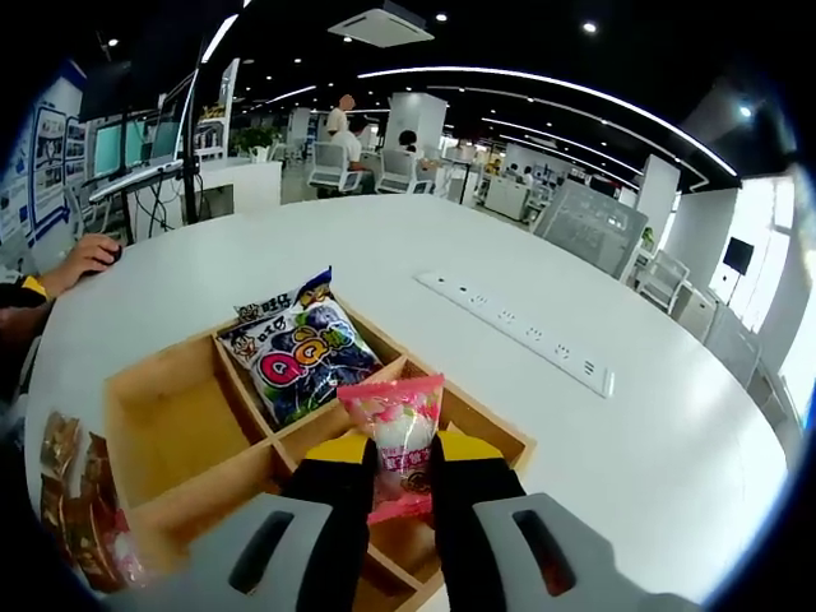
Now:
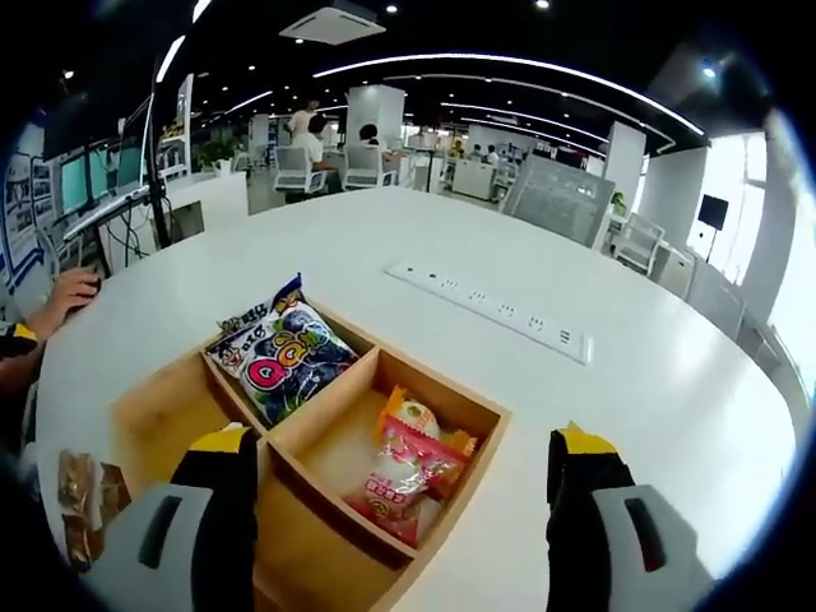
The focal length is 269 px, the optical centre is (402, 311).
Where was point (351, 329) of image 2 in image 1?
[378, 334]
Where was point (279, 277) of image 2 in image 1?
[308, 270]
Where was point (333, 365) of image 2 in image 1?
[353, 369]
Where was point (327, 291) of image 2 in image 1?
[354, 289]
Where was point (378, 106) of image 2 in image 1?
[419, 114]
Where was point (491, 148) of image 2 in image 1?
[527, 169]
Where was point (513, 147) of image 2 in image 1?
[548, 170]
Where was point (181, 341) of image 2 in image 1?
[193, 322]
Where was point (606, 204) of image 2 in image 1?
[637, 238]
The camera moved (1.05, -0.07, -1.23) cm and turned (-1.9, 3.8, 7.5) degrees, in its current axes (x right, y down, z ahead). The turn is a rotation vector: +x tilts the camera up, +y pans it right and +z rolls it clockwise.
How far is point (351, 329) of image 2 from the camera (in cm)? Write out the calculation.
In image 1: (378, 334)
Lens distortion: small
Without the rotation = (378, 334) rotated by (1.9, -3.8, -7.5) degrees = (363, 329)
Disparity in x = 363 - 351 = 12 px
Pixels from centre = 363 - 402 = -39 px
Depth = (focal length · move right - pixels from centre · move ahead) / disparity = (269 · 1.05 - (-39) · (-1.23)) / 12 = (282.45 - 47.97) / 12 = 234.48 / 12 = 19.5 cm
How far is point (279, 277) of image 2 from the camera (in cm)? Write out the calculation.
In image 1: (308, 270)
Lens distortion: too large to triangulate
Estimated depth ≈ 33.8 cm
